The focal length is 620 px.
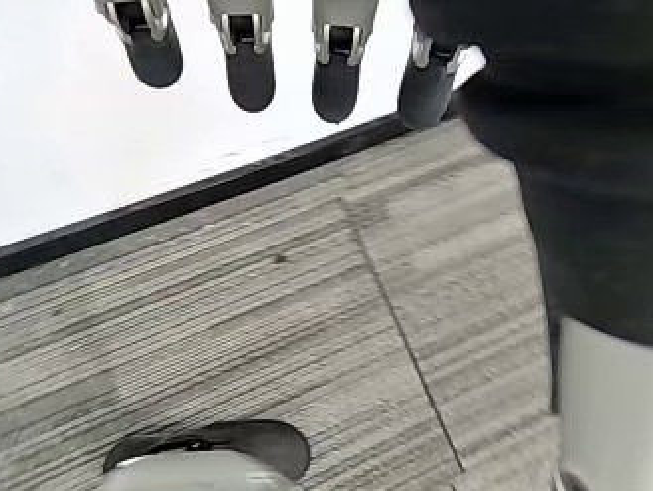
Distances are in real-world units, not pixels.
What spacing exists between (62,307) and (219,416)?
17.9 cm

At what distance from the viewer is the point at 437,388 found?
2.060 feet

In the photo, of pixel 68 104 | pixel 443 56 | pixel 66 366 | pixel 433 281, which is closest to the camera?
pixel 443 56

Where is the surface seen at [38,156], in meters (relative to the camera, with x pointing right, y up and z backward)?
(-0.231, 0.072, -0.486)

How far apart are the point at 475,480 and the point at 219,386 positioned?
268 millimetres

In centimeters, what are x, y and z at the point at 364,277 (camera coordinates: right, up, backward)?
(3.8, -3.3, -63.8)

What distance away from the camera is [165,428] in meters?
0.560

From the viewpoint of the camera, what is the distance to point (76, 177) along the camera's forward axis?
532 mm

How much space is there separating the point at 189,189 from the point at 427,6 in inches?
22.27

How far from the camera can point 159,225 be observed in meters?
0.604

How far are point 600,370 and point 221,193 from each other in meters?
0.570

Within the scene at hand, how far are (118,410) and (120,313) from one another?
9.0cm

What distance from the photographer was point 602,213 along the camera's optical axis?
6.6cm

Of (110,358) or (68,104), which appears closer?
(68,104)

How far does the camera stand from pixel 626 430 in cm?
7.7

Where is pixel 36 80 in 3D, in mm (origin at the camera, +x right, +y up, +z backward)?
(-201, 114, -422)

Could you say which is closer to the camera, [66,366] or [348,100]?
[348,100]

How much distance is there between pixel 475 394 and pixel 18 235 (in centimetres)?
47.3

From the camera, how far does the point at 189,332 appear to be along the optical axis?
0.586 m

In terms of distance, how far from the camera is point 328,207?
0.646 m

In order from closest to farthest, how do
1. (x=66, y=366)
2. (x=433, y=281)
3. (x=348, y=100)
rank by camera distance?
(x=348, y=100) < (x=66, y=366) < (x=433, y=281)

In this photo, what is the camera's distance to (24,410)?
53.7 cm
